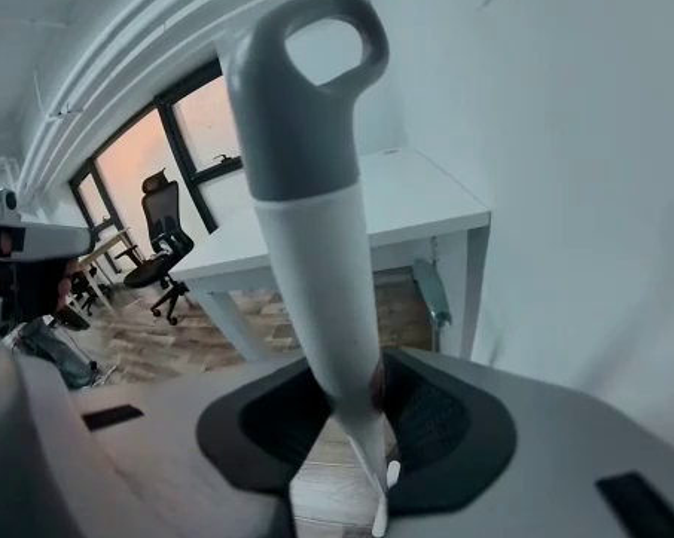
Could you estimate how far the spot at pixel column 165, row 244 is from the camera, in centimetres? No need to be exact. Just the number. 174
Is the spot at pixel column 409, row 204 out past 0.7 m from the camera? nope
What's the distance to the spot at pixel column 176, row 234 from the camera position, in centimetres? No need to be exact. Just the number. 171
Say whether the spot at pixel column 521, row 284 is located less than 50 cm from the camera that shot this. yep
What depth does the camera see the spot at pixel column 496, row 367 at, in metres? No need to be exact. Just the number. 0.33
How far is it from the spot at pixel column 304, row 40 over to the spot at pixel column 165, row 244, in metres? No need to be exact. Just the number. 1.92
